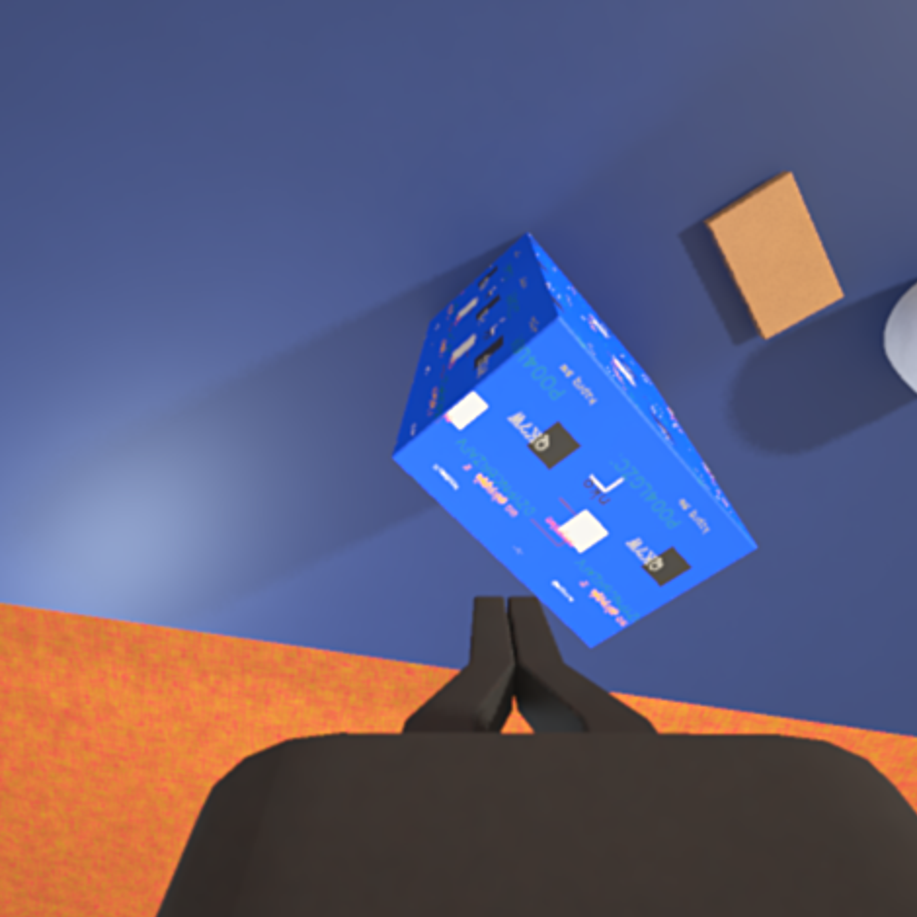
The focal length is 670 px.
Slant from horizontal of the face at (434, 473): 0°
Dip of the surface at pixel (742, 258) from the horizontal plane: 0°
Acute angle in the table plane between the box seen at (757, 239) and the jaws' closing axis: 56°
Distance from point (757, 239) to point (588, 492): 23.9 centimeters
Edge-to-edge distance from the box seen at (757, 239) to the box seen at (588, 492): 7.2 centimeters
